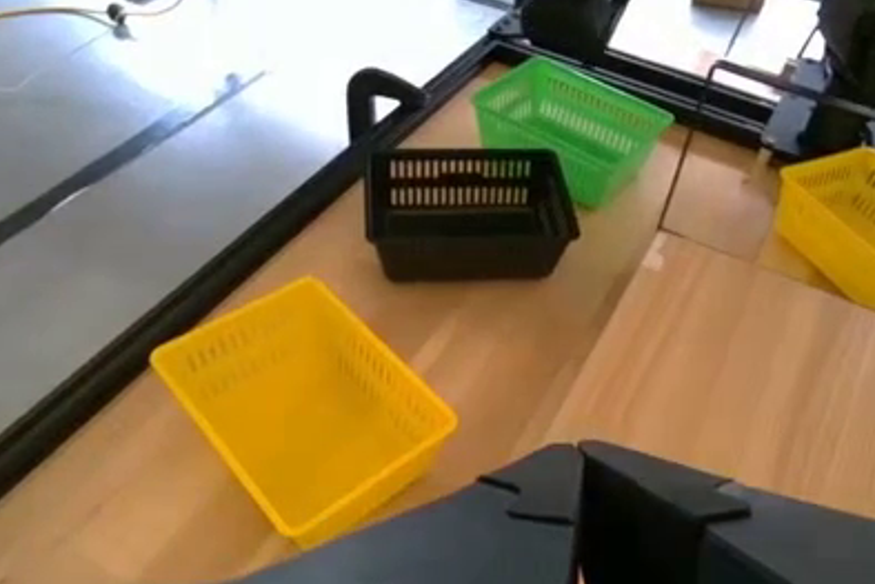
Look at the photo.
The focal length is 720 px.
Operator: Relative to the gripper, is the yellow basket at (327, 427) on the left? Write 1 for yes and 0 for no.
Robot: 1
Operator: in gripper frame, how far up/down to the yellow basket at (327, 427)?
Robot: 142 millimeters down
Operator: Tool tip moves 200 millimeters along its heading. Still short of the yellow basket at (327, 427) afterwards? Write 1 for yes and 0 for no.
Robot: 1
